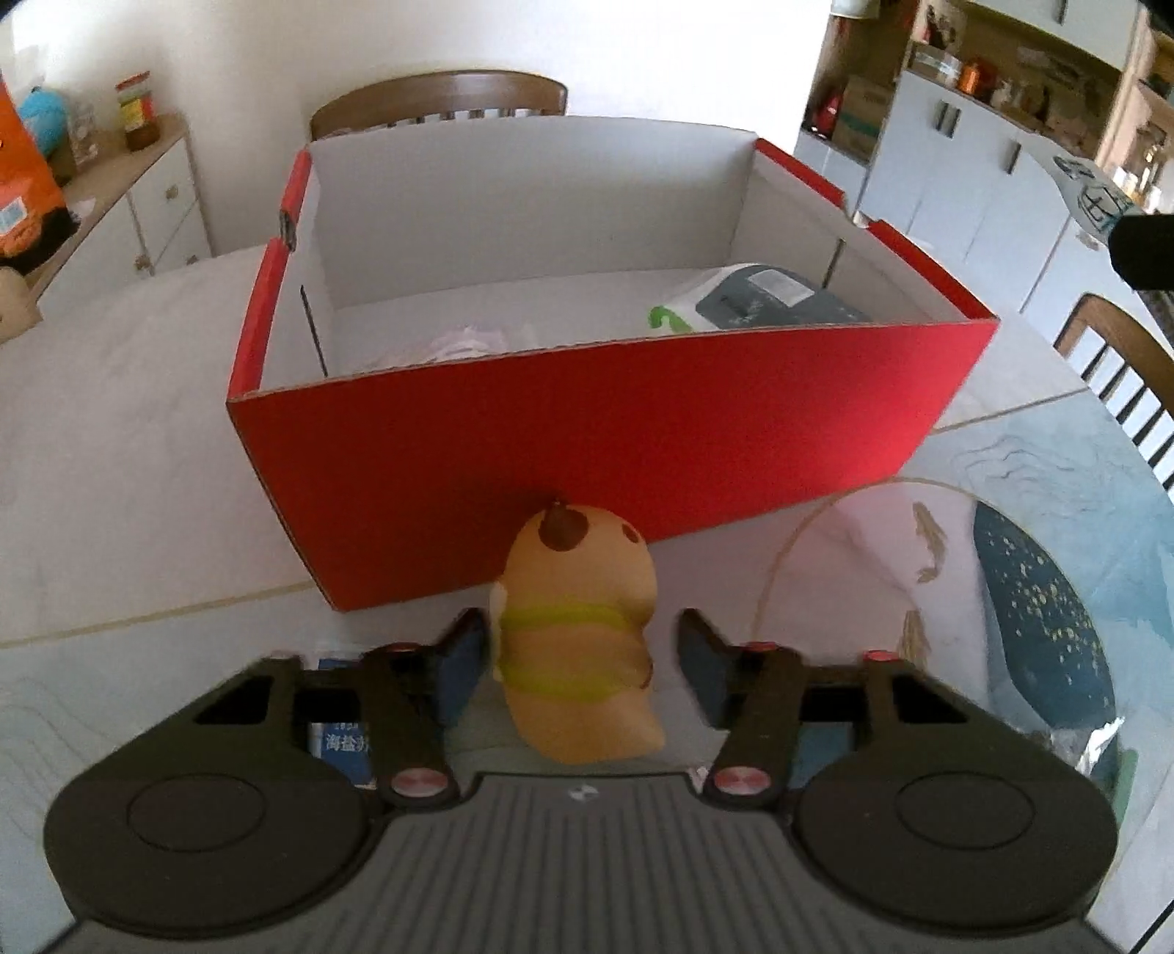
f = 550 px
open gripper how much for the yellow plush toy seen at (x=572, y=601)? Answer in a sentence.
The span of the yellow plush toy seen at (x=572, y=601) from edge to edge is 4 centimetres.

How far apart, point to point, are the red cardboard box seen at (x=548, y=230) and the yellow plush toy seen at (x=572, y=601)? Answer in a sentence.
The 3D distance between the red cardboard box seen at (x=548, y=230) and the yellow plush toy seen at (x=572, y=601) comes to 25 centimetres.

Let me know the depth of the red cardboard box seen at (x=548, y=230). Answer in a sentence.
The red cardboard box seen at (x=548, y=230) has a depth from the camera of 31 centimetres.

What's the z-distance of the yellow plush toy seen at (x=572, y=601) from the camera? Answer in a sentence.
The camera depth at the yellow plush toy seen at (x=572, y=601) is 13 centimetres.

